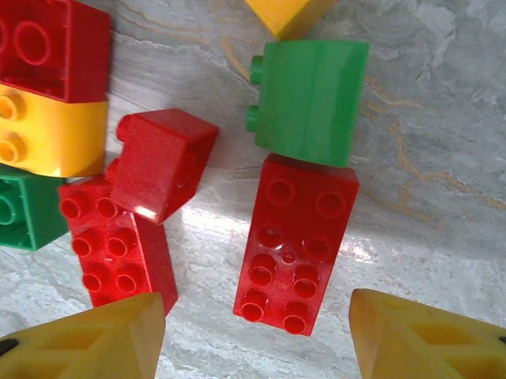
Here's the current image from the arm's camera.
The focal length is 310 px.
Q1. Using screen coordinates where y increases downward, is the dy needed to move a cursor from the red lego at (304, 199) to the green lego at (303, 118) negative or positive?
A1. Negative.

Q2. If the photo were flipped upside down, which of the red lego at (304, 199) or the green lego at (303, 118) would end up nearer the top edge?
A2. The red lego.

